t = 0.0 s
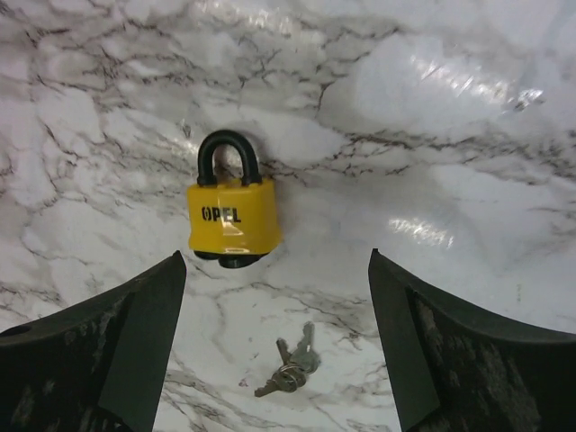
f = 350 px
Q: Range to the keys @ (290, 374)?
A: ~24.4 centimetres
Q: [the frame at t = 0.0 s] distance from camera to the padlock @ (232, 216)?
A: ~17.7 centimetres
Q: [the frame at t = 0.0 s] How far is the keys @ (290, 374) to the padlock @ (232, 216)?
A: ~13.1 centimetres
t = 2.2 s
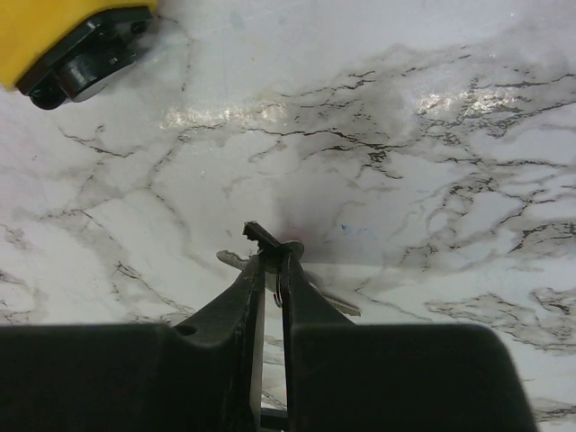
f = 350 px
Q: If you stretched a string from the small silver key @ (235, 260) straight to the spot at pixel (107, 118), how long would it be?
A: ~7.8 centimetres
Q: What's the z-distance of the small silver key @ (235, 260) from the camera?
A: ~16.3 centimetres
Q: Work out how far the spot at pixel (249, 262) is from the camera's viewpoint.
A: ~13.7 centimetres
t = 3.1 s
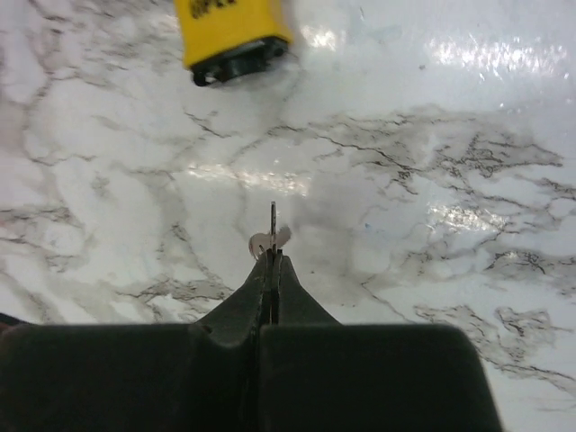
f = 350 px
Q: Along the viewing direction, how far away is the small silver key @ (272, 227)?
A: ~19.9 centimetres
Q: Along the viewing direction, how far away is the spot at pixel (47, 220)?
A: ~25.0 centimetres
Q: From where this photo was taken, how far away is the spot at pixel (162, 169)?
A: ~21.0 centimetres
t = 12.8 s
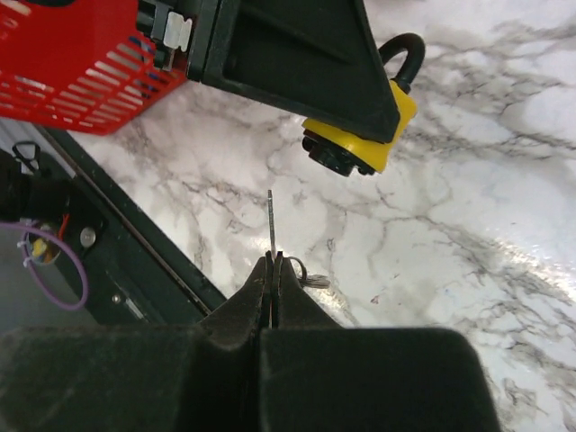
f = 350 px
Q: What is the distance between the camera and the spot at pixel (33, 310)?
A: ~53.3 centimetres
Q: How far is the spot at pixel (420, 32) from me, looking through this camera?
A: ~34.8 centimetres
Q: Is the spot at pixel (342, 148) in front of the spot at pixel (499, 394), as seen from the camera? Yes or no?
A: yes
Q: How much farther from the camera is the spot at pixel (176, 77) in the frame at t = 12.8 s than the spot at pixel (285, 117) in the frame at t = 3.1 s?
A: 26.2 centimetres
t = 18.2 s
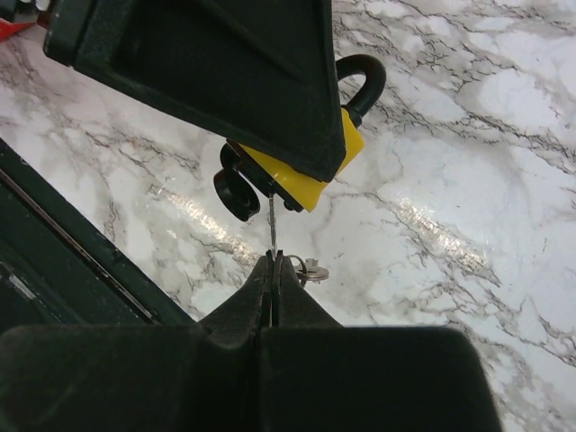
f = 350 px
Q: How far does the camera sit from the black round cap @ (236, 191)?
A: ~14.1 centimetres
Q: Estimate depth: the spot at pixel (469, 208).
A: ~29.8 centimetres
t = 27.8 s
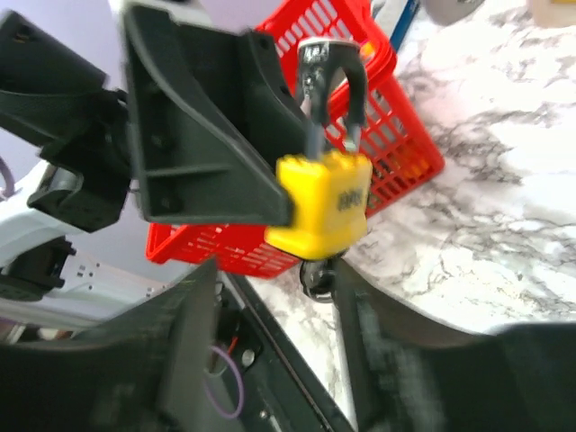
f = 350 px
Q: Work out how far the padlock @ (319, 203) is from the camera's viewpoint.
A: ~12.7 centimetres
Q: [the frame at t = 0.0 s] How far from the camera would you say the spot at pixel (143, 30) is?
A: ~18.0 centimetres
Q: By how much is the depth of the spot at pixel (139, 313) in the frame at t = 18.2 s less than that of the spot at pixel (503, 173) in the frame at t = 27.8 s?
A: 10.6 centimetres
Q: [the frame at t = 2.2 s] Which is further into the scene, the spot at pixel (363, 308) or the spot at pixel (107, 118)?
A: the spot at pixel (363, 308)
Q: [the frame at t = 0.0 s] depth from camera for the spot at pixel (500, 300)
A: ~19.4 centimetres
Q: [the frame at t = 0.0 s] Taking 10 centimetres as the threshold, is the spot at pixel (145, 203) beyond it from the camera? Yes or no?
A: yes
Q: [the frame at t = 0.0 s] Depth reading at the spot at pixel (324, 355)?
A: ~23.4 centimetres
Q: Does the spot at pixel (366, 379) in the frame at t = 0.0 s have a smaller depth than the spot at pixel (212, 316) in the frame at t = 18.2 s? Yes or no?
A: no
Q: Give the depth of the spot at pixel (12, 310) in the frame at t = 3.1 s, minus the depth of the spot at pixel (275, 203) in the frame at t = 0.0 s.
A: 9.7 centimetres
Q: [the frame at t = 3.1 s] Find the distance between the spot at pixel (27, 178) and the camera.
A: ~24.2 centimetres
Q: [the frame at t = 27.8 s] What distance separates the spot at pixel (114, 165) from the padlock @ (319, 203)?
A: ~18.8 centimetres
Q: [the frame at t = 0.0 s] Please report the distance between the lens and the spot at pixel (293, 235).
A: ~20.6 centimetres
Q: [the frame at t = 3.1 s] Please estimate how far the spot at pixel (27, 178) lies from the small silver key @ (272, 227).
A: ~18.0 centimetres
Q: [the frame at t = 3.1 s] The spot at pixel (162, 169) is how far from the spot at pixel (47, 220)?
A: ~11.0 centimetres
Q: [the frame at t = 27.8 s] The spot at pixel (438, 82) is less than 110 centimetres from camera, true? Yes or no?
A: yes
